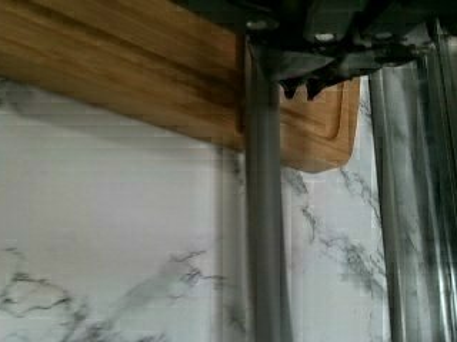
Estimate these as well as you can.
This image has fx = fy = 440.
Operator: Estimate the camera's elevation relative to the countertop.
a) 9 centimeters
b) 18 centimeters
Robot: b) 18 centimeters
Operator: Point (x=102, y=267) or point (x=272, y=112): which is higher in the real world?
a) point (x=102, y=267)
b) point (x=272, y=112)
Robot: b) point (x=272, y=112)
